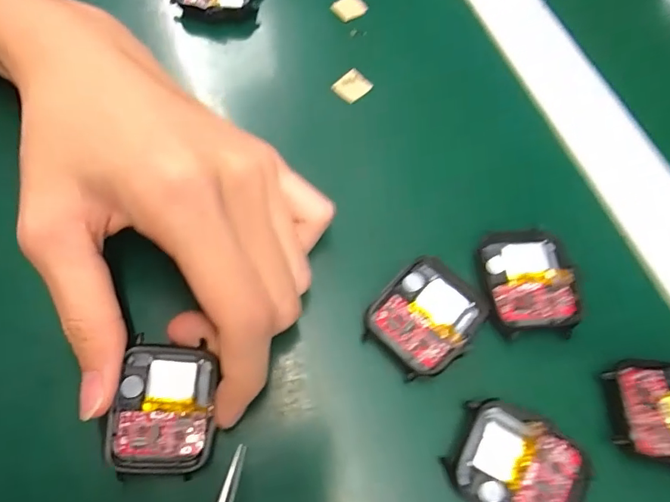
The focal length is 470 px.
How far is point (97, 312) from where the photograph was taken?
158 millimetres

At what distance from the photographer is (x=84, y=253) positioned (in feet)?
0.515

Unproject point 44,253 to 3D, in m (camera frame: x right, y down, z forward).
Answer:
(-0.097, 0.001, 0.152)

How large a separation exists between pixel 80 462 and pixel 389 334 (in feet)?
0.419

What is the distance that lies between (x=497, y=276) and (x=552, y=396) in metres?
0.051

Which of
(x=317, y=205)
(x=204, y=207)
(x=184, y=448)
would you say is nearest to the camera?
(x=204, y=207)

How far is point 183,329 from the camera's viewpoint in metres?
0.180

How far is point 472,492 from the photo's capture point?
17.3 centimetres

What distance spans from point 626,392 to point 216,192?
0.568ft

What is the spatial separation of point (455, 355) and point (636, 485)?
3.23 inches

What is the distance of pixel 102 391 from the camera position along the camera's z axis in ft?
0.511

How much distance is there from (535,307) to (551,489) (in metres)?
0.067

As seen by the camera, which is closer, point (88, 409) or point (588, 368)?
point (88, 409)

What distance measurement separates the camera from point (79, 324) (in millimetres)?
156

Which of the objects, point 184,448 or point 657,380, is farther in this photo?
point 657,380

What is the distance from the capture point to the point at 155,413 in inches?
6.62

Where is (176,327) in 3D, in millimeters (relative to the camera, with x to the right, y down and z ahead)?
(-62, 30, 181)

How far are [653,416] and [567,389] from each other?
29 mm

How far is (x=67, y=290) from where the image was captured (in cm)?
15.4

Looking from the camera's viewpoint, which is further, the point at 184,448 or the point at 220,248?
the point at 184,448

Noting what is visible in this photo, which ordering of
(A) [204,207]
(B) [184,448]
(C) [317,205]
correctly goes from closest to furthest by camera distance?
(A) [204,207] < (B) [184,448] < (C) [317,205]

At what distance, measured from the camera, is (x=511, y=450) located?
7.07 inches

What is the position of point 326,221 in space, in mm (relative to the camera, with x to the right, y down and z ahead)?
(-4, -12, 197)
